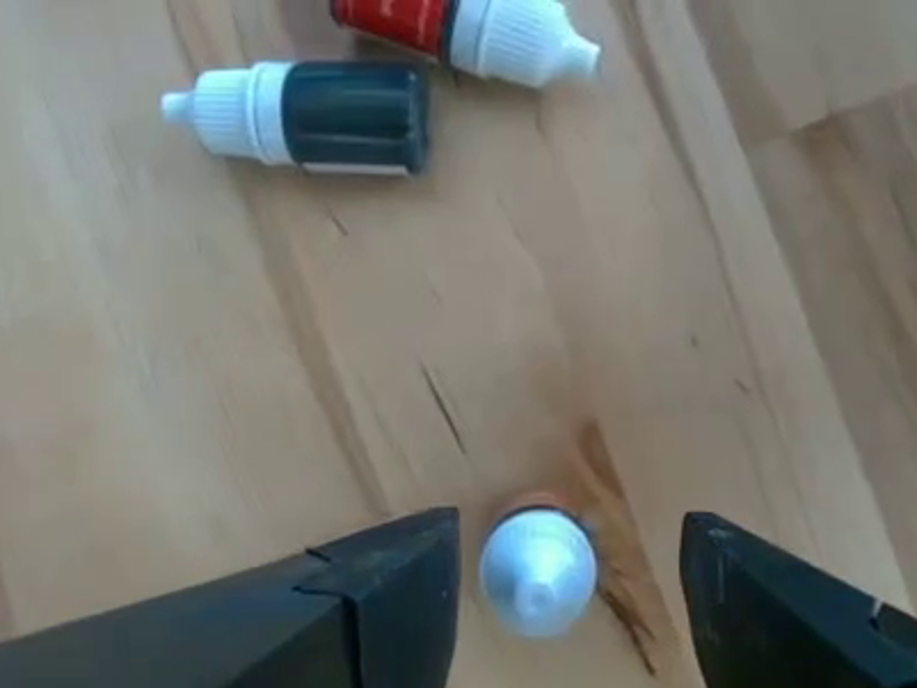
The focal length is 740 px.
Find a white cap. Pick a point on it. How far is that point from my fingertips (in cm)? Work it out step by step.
Where the fingertips would meet: at (581, 539), depth ≈ 10.9 cm
White cap: at (538, 563), depth ≈ 11.7 cm
Forward = object depth − fingertip depth = 11.7 − 10.9 = 0.8 cm
Right of the fingertips ≈ -0.6 cm
Down from the fingertips ≈ 0.5 cm
Total distance = √(forward² + right² + down²) = √(0.8² + (-0.6)² + 0.5²) = 1.1 cm
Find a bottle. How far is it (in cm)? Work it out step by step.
Position in the image: (316, 115)
Opposite edges: (294, 62), (294, 163)
Apparent size = 163 − 62 = 101 px
Actual size ≈ 1.6 cm
Distance = focal length × actual size ÷ apparent size = 740 × 1.6 ÷ 101 = 11.7 cm
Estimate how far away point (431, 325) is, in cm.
14.0
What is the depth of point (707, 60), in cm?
13.6
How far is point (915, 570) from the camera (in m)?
0.136
